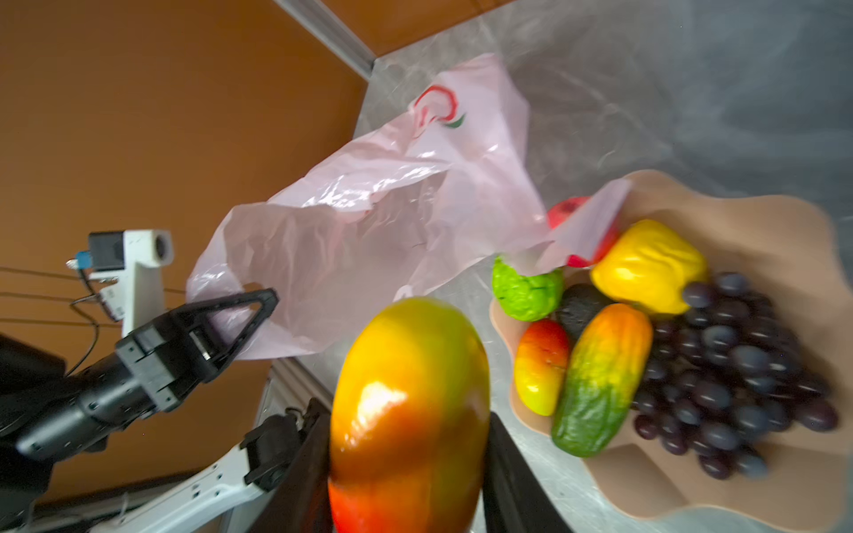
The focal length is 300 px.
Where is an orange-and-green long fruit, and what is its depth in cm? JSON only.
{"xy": [410, 411], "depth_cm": 7.0}
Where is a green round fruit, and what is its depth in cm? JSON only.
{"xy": [528, 296], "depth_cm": 26.7}
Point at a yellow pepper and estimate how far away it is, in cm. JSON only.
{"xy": [644, 272], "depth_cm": 23.5}
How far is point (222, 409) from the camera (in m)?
0.705
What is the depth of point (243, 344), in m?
0.285
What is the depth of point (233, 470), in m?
0.422
